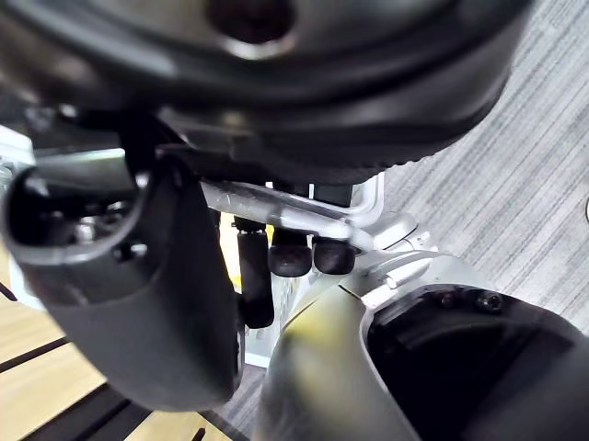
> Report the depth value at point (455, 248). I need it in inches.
26.2 in
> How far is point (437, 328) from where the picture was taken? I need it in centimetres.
10.6 cm
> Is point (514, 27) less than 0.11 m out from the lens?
Yep
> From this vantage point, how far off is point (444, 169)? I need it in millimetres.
658 mm
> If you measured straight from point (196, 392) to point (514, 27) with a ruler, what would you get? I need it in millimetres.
106 mm
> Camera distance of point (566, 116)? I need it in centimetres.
62.2 cm
